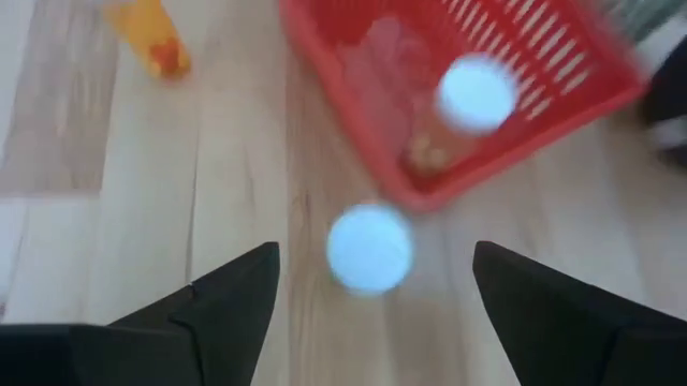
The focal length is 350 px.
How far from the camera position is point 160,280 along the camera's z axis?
6.14 inches

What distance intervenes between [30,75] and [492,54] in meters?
0.241

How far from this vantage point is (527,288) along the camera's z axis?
8.0 centimetres

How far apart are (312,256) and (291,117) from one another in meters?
0.073

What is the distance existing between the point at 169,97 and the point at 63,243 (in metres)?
0.085

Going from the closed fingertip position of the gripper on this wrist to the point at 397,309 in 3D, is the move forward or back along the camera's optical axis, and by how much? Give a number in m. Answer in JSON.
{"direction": "forward", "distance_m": 0.051}

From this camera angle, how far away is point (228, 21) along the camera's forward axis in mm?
194

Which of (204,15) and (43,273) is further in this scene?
(204,15)

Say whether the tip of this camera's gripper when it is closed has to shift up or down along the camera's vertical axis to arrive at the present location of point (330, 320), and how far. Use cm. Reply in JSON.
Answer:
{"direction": "down", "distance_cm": 3.8}

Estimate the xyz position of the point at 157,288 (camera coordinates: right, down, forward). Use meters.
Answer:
(-0.084, 0.042, 0.155)

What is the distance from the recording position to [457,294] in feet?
0.538

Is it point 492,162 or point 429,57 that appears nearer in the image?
point 492,162

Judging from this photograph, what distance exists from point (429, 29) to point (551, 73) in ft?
0.238

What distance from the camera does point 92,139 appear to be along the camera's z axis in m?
0.171

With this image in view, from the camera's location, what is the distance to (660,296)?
172 mm

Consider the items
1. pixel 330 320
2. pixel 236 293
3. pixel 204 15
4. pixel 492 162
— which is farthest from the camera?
pixel 204 15

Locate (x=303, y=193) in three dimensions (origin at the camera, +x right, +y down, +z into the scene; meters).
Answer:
(-0.021, -0.001, 0.171)

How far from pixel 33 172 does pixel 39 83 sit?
0.159 ft

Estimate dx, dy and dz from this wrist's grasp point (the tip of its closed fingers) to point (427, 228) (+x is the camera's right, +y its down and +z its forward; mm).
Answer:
(30, -2, 62)

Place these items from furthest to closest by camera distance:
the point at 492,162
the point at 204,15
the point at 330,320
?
the point at 204,15 > the point at 330,320 > the point at 492,162

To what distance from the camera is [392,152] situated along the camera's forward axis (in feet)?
0.585

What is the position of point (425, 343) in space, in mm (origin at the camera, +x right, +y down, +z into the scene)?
(36, 67, 157)

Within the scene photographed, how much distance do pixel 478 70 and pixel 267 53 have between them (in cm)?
11.8

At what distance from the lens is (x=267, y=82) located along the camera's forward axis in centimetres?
18.6

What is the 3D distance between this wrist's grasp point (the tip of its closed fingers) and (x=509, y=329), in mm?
41

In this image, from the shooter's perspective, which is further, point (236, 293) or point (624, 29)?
point (624, 29)

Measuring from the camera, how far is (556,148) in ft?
0.619
